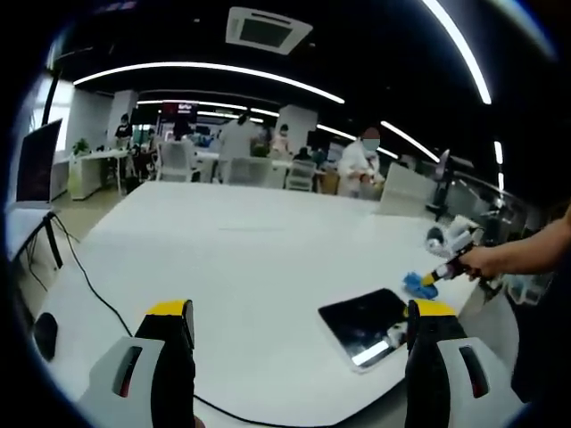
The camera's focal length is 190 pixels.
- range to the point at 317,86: 382 cm
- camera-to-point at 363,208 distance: 135 cm
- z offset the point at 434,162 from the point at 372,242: 442 cm
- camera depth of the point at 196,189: 95 cm
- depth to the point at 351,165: 174 cm
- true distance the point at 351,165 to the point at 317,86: 342 cm
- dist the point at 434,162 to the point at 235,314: 727 cm
